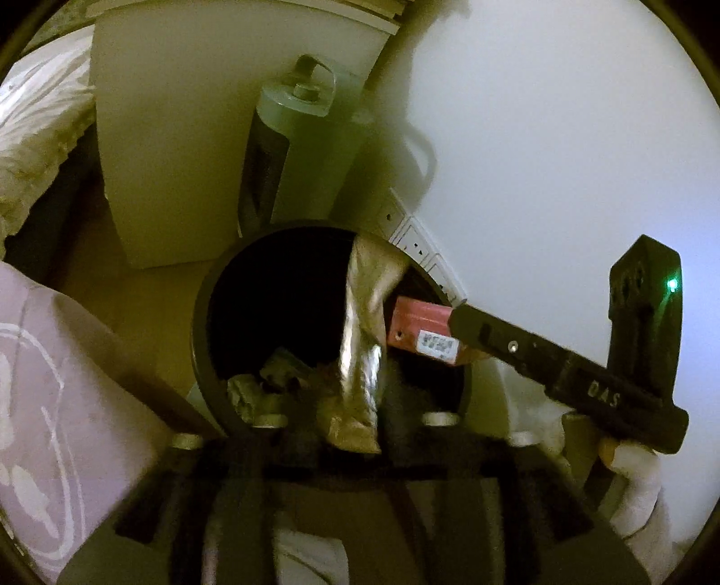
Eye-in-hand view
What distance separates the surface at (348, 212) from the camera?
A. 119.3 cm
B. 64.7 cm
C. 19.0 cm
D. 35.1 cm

B.

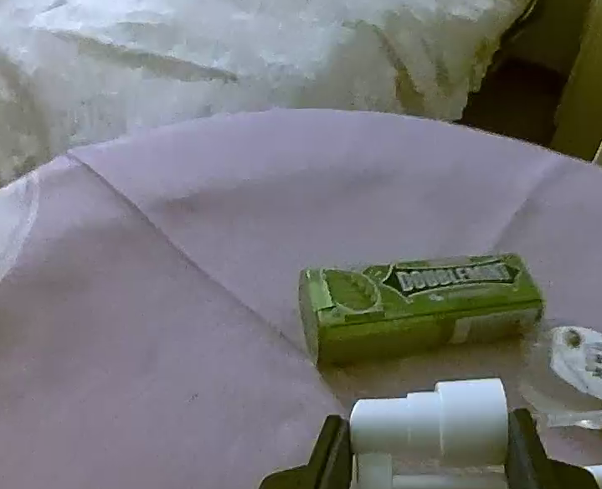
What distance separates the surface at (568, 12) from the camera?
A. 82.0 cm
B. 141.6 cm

B.

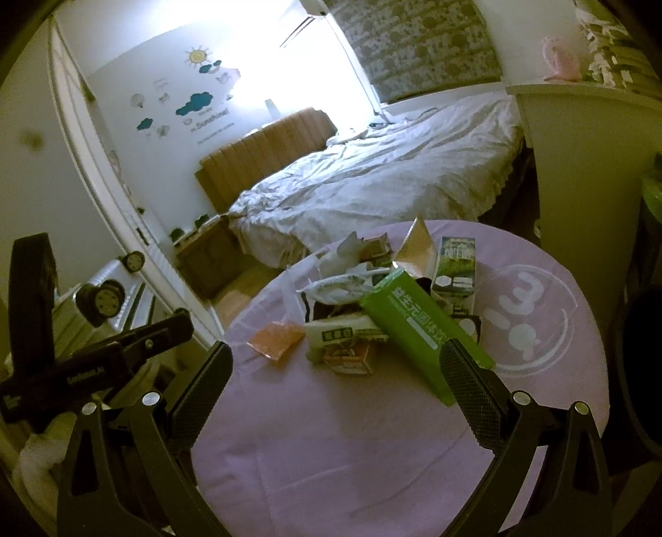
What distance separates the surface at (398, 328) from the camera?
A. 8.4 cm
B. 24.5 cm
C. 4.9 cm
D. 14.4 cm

B.

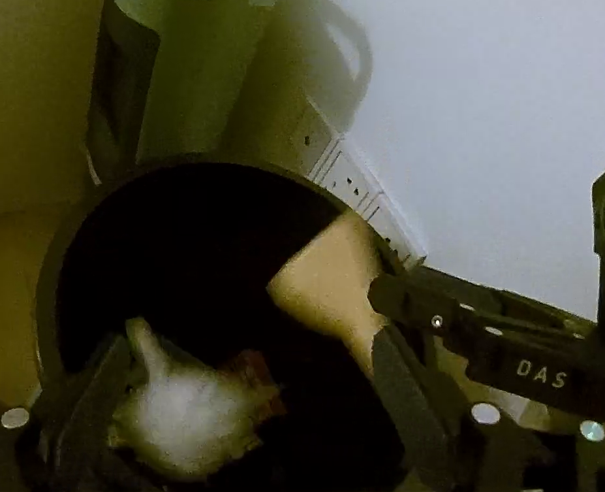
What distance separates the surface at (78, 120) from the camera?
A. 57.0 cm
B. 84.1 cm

A.

